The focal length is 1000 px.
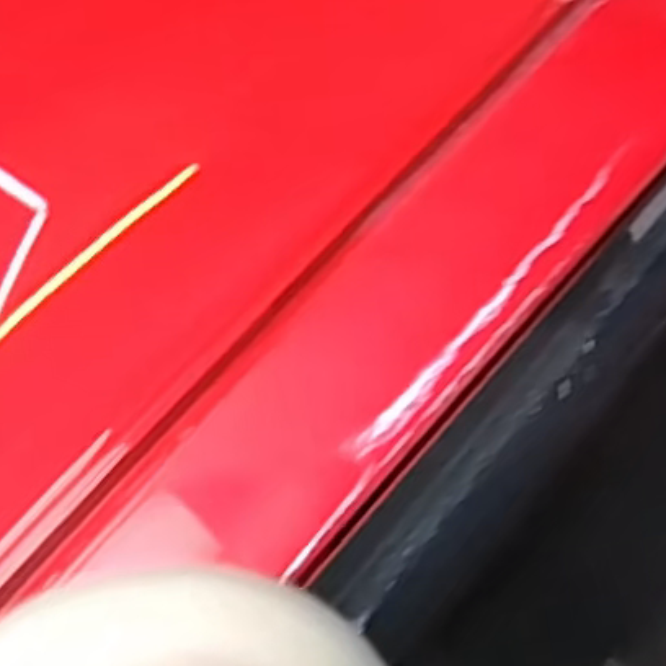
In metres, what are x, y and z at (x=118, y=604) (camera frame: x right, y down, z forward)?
(-0.091, 0.117, 0.437)

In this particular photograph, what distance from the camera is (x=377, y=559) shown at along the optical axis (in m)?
0.499

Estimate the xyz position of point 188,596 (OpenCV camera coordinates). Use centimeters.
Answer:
(-6.2, 11.6, 44.0)

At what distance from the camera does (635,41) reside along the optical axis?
2.144ft

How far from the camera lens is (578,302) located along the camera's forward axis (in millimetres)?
567

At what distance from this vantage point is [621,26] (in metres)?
0.656

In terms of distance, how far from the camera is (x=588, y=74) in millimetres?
636

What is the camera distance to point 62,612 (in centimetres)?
43.8

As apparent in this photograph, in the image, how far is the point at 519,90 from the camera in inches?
24.84

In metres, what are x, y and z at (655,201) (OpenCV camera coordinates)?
(0.196, -0.079, 0.595)

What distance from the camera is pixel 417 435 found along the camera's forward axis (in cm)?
50.9

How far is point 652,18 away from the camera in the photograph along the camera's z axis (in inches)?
26.18
